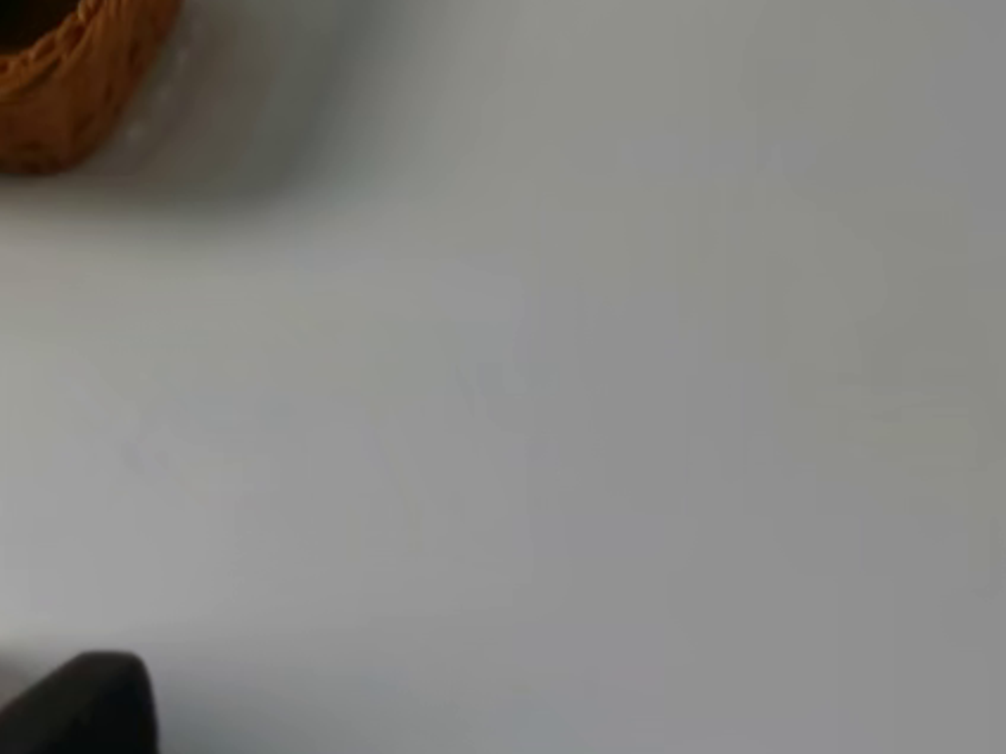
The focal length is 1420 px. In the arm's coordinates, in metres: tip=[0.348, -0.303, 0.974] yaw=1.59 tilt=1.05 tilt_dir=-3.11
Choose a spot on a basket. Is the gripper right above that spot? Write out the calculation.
Basket: pixel (48, 39)
Where the gripper would land: below the image
Gap right in the image ≈ -0.213 m
Gap up in the image ≈ 0.327 m
Image right, in the arm's axes = (cos(yaw), sin(yaw)) = (cos(1.59), sin(1.59)) = (-0.019, 1.000)
Image up, in the arm's axes = (-sin(yaw), cos(yaw)) = (-1.000, -0.019)
Move = gap right × image right + gap up × image up = -0.213 × (-0.019, 1.000) + 0.327 × (-1.000, -0.019) = (-0.323, -0.219) m
Target = tip + move = (0.348, -0.303) + (-0.323, -0.219) = (0.025, -0.522) m
Distance to move = √((-0.323)² + (-0.219)²) = 0.390 m
Lined up (within 0.02 m)? 0.390 ≥ 0.02, so no
